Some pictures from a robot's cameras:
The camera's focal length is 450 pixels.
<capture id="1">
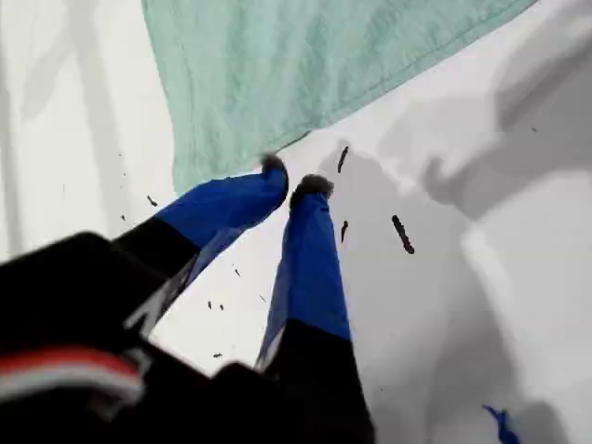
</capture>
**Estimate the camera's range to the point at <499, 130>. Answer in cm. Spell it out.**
fourteen centimetres

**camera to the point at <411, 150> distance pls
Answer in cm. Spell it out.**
fifteen centimetres

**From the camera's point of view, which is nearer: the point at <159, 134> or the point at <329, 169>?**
the point at <329, 169>

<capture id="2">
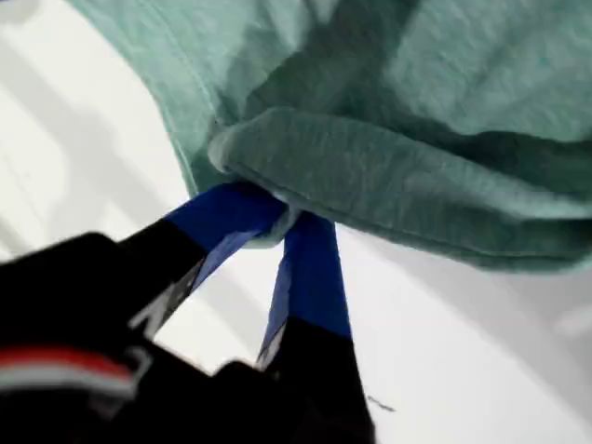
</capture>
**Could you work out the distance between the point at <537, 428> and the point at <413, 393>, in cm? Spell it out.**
five centimetres

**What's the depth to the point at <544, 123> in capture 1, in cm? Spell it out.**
thirteen centimetres

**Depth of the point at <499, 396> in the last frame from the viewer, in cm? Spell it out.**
sixteen centimetres

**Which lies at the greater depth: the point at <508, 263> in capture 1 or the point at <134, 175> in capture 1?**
the point at <134, 175> in capture 1

